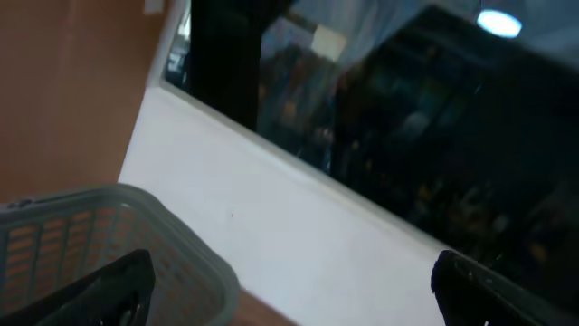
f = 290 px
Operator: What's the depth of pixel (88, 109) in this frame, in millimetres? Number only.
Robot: 625
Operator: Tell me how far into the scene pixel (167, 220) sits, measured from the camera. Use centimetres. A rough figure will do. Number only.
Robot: 48
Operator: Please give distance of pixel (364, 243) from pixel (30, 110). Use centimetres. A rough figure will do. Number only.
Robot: 71
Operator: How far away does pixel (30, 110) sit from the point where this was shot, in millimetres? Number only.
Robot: 519
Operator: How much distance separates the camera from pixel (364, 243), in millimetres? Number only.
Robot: 678
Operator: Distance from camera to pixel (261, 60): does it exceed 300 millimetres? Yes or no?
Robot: Yes.
